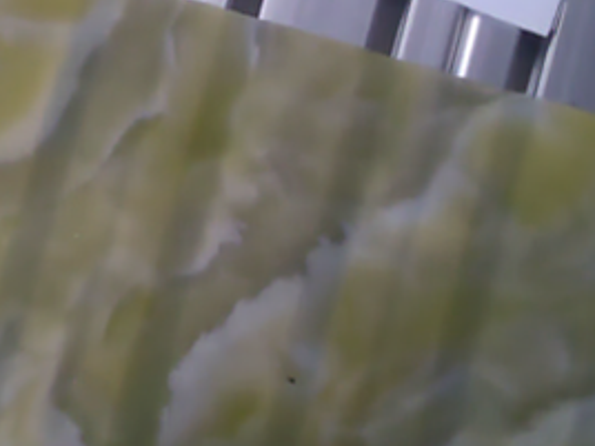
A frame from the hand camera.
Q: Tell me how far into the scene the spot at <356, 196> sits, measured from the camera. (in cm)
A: 27
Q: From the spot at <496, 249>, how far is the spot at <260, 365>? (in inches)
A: 3
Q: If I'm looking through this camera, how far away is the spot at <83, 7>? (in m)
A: 0.27
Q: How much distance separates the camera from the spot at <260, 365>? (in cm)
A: 27
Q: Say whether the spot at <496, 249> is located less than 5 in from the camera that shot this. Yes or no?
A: No
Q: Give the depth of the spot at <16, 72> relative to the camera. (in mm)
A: 263
